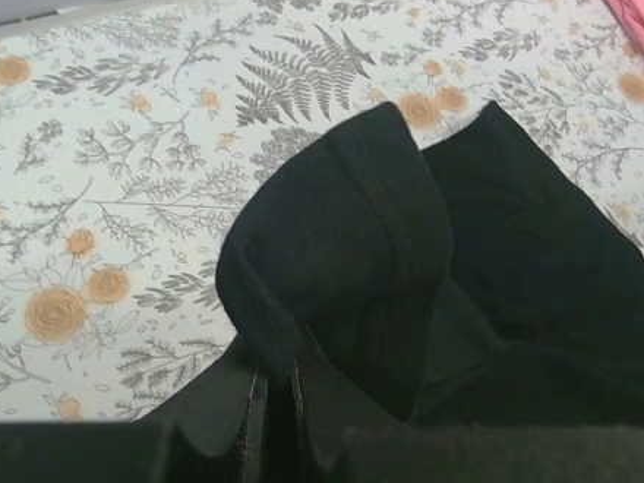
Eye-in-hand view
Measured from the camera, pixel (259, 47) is 524 mm away.
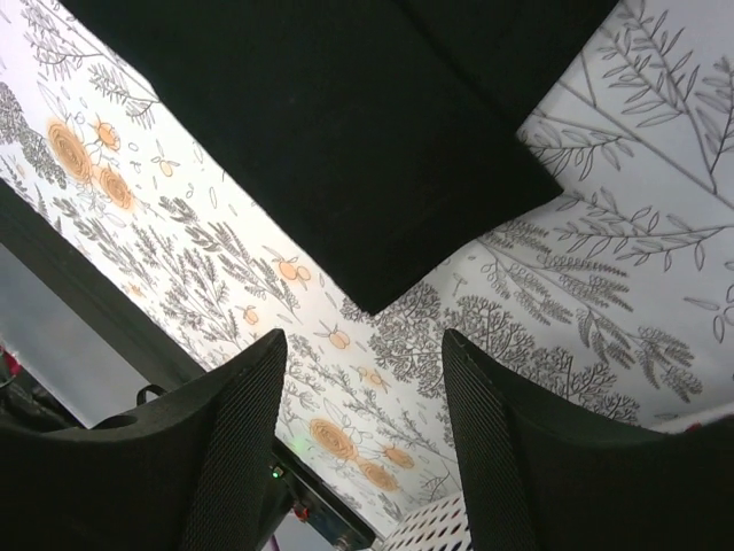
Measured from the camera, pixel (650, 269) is 142 mm away.
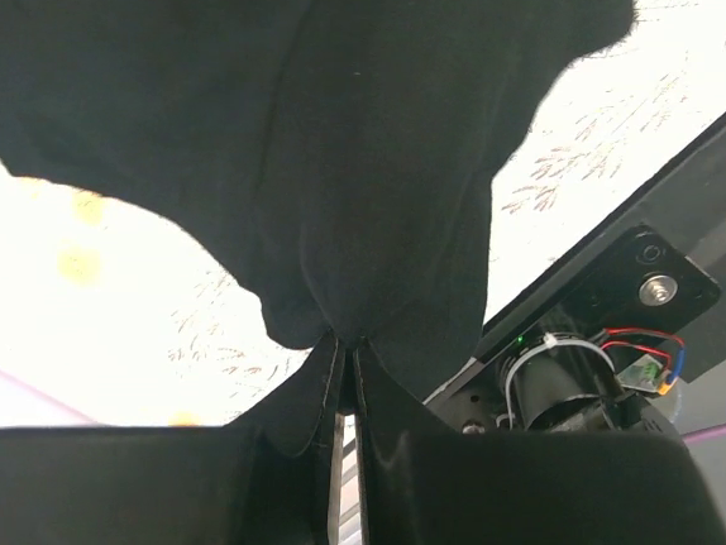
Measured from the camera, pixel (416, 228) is 225 mm away.
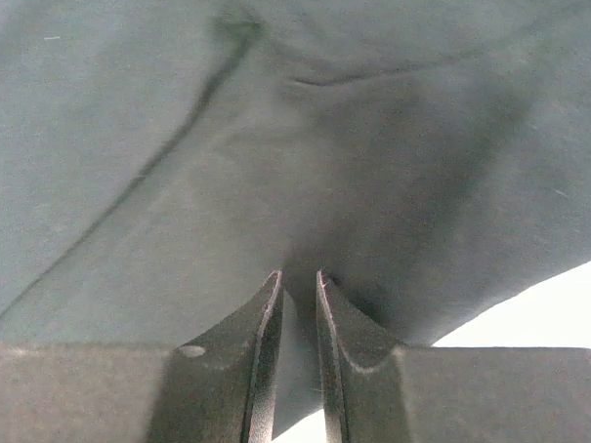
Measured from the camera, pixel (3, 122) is 176 mm away.
